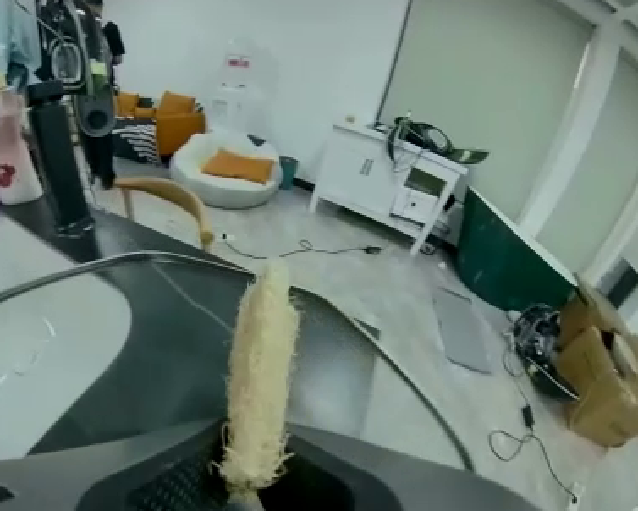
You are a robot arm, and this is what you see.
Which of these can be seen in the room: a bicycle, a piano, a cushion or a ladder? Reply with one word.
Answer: Cushion
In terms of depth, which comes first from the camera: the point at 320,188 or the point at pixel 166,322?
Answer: point at pixel 166,322
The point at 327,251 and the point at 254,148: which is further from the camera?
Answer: point at 254,148
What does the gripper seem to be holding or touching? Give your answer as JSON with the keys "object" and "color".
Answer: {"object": "long, fibrous, loofah-like scrubber", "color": "pale yellow"}
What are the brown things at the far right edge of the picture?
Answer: Cardboard boxes
